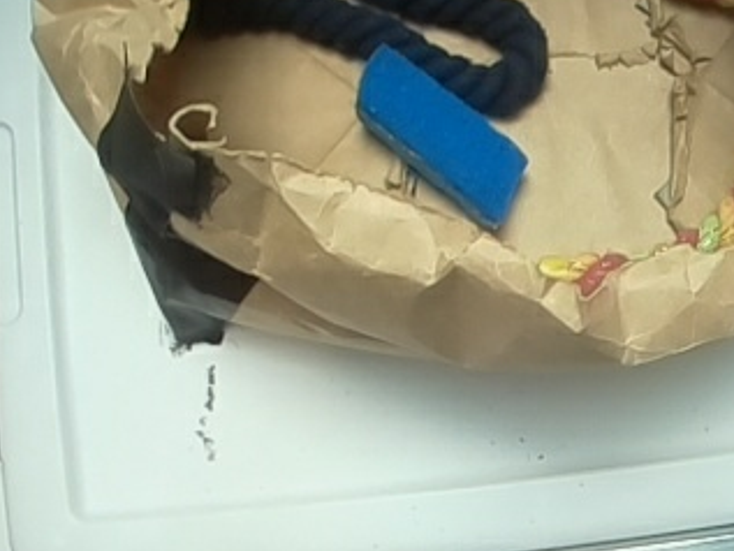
Find the blue sponge and give the pixel.
(438, 130)

